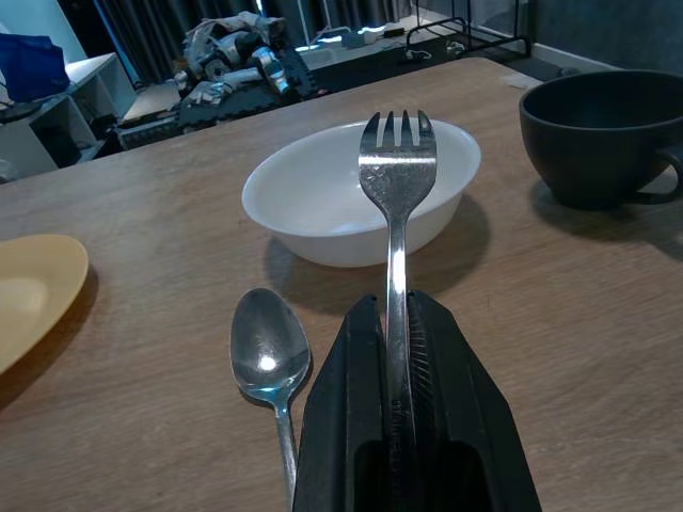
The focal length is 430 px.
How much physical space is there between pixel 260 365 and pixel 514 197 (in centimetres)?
18.5

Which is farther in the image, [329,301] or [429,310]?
[329,301]

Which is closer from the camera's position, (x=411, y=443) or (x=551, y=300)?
(x=411, y=443)

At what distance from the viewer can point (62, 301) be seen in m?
0.27

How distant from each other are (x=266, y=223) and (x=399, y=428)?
0.555 ft

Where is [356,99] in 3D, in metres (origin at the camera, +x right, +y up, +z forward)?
(0.018, 0.177, 0.507)

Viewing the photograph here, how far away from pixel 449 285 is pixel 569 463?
98 mm

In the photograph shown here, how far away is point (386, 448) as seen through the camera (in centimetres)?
6.6

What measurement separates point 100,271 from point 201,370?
5.83 inches

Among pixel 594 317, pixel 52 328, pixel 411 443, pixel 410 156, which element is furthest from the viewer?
pixel 52 328

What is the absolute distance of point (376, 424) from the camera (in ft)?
0.21

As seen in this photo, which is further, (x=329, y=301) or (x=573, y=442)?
(x=329, y=301)

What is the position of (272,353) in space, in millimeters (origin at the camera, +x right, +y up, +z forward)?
(-32, -48, 205)

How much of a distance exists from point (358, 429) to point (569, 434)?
12.3 cm

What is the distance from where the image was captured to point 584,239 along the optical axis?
232 millimetres

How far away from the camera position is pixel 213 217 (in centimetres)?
34.3

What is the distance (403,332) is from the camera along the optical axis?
9.0 cm

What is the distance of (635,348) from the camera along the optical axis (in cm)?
17.4

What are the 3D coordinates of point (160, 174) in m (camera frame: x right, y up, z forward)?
(-0.185, 0.079, 0.444)

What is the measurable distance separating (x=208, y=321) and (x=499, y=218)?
0.588 ft

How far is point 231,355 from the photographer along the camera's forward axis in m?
0.21

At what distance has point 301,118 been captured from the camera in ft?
1.61

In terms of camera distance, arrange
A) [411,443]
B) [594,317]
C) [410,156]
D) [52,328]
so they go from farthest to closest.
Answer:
1. [52,328]
2. [594,317]
3. [410,156]
4. [411,443]
